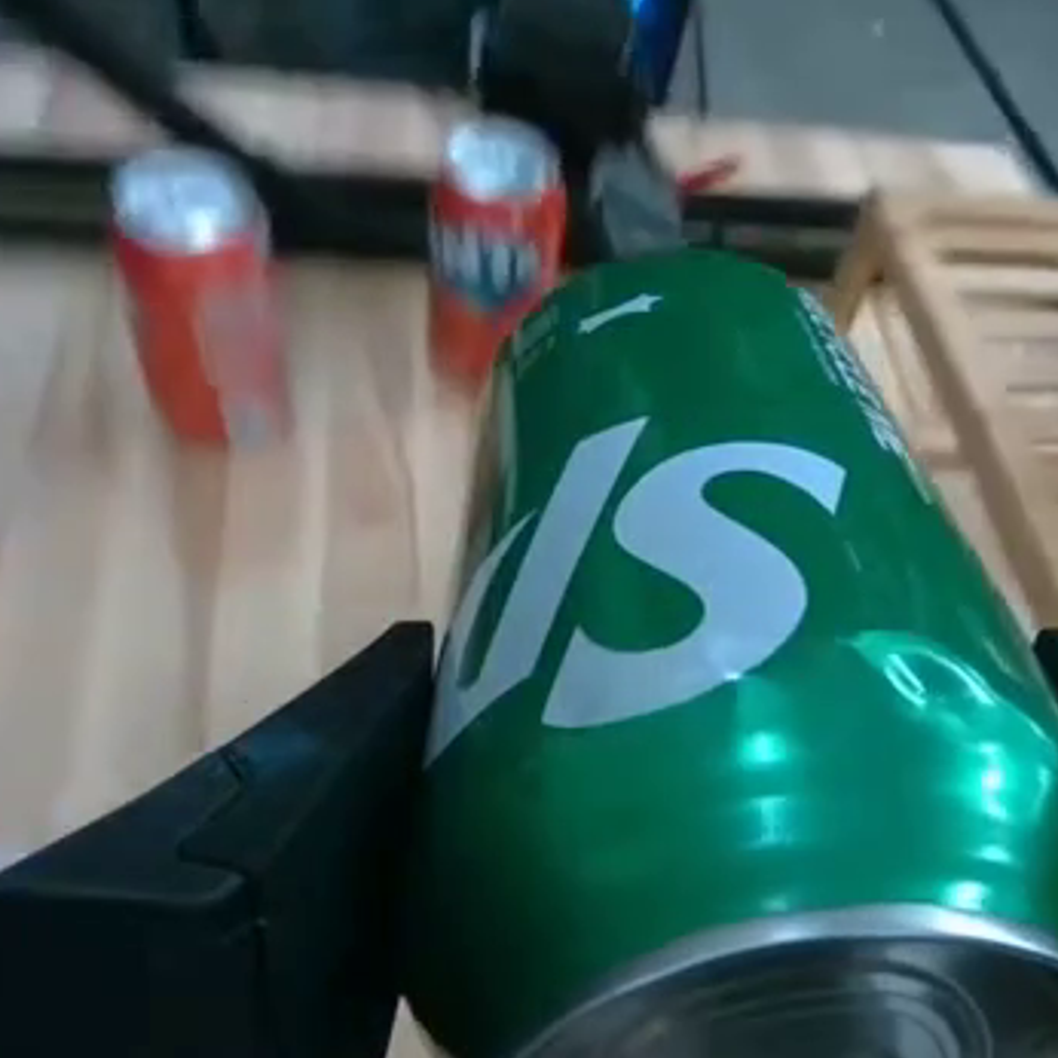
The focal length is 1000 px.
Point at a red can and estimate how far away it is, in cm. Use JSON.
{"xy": [188, 218], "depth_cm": 39.7}
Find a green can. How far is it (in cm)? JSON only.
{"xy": [765, 845], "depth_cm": 6.8}
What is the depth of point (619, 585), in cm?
8.5
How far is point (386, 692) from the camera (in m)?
0.087
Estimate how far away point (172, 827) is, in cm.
6.4
